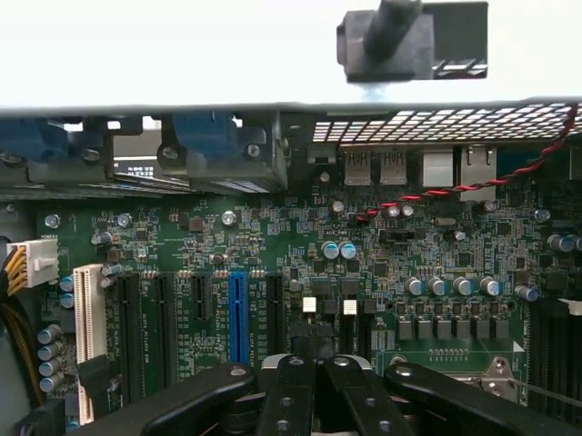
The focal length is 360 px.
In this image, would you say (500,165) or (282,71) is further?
(500,165)

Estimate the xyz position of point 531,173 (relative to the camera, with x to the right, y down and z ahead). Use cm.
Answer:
(13.2, -2.7, 19.4)

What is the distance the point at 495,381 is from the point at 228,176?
193mm

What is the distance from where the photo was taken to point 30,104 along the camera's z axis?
0.160ft

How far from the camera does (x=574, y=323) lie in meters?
0.193

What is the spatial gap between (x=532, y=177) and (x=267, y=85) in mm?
200

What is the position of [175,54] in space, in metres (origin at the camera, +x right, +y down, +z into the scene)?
(-0.015, -0.022, 0.047)

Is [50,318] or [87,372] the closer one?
[87,372]

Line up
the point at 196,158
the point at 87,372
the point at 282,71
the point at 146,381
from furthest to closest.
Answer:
the point at 146,381 > the point at 87,372 > the point at 196,158 > the point at 282,71

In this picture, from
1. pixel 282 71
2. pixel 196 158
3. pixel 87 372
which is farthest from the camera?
pixel 87 372

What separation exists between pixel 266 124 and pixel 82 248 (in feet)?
0.542

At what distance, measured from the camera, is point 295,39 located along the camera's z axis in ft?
0.154

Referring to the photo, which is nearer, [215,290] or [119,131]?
[119,131]

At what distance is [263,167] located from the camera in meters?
0.090

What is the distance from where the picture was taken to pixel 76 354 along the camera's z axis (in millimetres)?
205

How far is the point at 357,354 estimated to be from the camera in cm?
19.9

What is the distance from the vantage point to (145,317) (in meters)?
0.203

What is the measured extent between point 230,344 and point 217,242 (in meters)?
0.058

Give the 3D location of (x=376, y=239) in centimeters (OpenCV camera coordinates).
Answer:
(4.7, 0.9, 19.8)

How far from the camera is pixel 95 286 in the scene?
0.635 feet

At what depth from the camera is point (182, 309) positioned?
0.666ft

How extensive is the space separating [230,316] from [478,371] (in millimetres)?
142

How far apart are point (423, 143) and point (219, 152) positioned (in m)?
0.109
